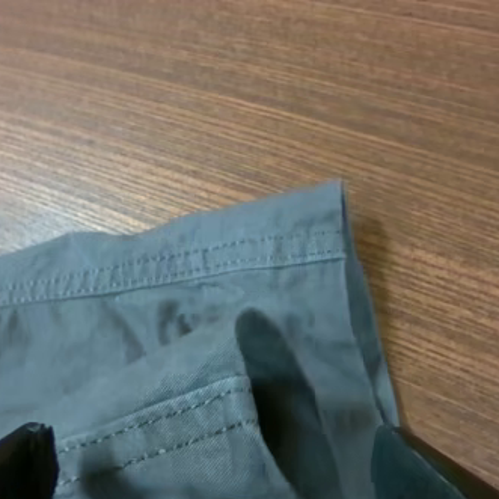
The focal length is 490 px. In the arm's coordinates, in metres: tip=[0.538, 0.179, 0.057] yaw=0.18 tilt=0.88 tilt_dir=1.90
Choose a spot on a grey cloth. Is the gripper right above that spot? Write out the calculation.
Grey cloth: at (177, 339)
Where the gripper would land: (247, 465)
Error right in the picture: about -0.024 m
Error up in the picture: about 0.041 m
Picture right, in the arm's axes = (cos(yaw), sin(yaw)) = (cos(0.18), sin(0.18)) = (0.984, 0.179)
Picture up, in the arm's axes = (-sin(yaw), cos(yaw)) = (-0.179, 0.984)
Move = error right * picture right + error up * picture up = -0.024 * (0.984, 0.179) + 0.041 * (-0.179, 0.984) = (-0.031, 0.036) m
New position = tip + move = (0.538, 0.179) + (-0.031, 0.036) = (0.507, 0.215) m
Length of the move = sqrt((-0.031)^2 + 0.036^2) = 0.048 m
Lined up (within 0.02 m)? 0.048 >= 0.02, so no
